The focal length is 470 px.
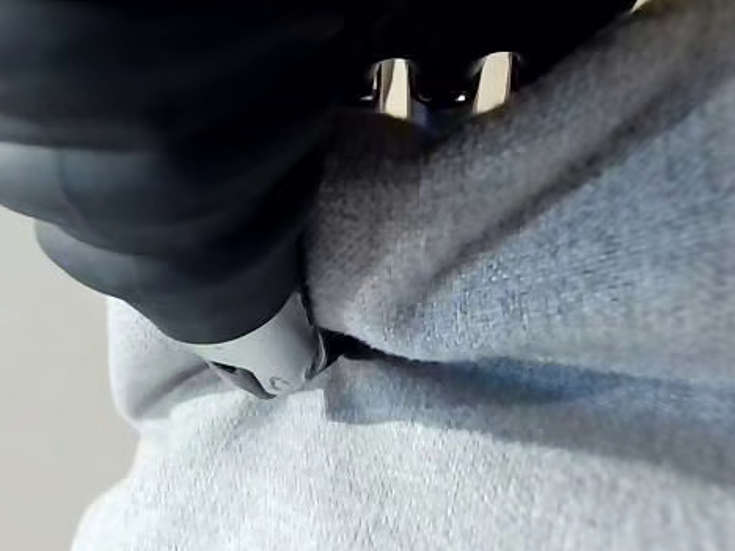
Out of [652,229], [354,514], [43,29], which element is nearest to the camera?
[43,29]

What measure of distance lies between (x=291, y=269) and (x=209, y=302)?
0.040 ft

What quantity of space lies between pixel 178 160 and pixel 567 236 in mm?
47

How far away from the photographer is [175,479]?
0.358 feet

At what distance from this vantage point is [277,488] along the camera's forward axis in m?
0.09

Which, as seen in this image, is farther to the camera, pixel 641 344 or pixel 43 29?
pixel 641 344

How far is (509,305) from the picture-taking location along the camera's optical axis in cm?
6.5

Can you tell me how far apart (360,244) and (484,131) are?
22 mm

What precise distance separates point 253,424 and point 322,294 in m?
0.05

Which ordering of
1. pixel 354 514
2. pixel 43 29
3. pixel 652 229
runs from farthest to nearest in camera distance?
pixel 354 514 → pixel 652 229 → pixel 43 29

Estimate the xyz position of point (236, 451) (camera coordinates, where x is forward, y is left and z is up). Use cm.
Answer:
(10.2, 2.9, -3.9)

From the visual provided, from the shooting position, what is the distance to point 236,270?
0.06 m

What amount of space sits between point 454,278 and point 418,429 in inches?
1.19

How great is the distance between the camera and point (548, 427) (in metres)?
0.07

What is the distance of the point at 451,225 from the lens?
0.06m

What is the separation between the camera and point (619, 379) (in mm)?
68

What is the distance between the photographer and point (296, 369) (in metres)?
0.09

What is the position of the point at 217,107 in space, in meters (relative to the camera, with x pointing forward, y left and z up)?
(0.045, 0.014, 0.016)

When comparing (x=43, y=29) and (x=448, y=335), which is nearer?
(x=43, y=29)

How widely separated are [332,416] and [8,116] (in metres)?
0.07

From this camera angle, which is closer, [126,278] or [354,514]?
[126,278]

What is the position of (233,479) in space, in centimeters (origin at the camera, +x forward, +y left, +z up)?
(9.8, 2.8, -4.3)

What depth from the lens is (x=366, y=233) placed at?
6.7 centimetres
